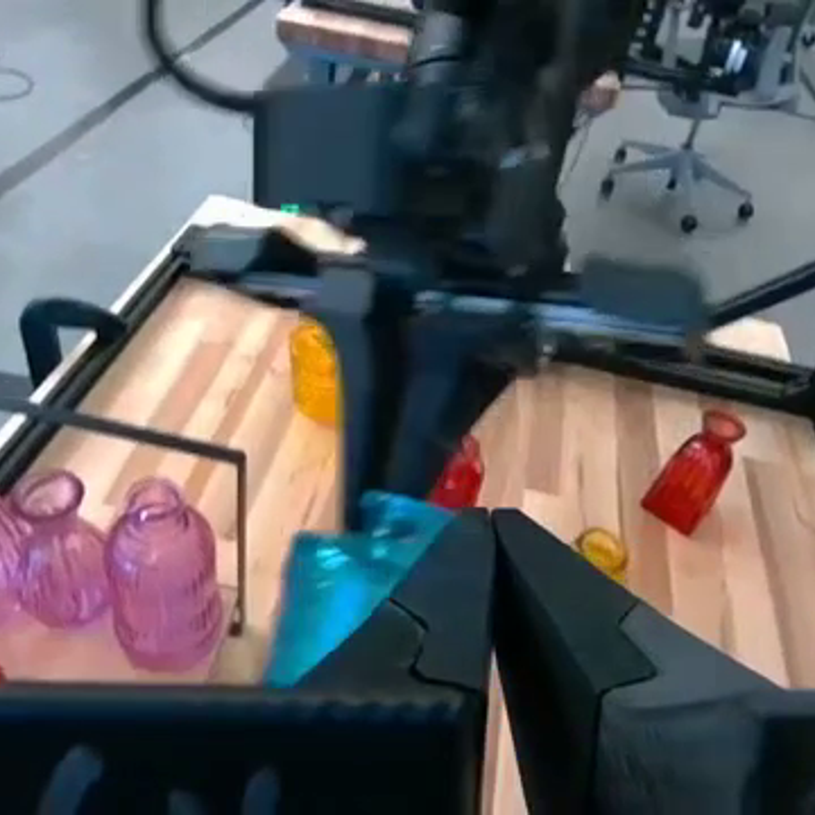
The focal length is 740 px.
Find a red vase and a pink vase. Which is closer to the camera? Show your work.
Red vase: at (680, 499), depth ≈ 64.3 cm
Pink vase: at (161, 535), depth ≈ 38.9 cm
Comparison: 38.9 < 64.3
Closer to the camera: pink vase
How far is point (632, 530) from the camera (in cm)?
65.4
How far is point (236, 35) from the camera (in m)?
3.873
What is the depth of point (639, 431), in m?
0.756
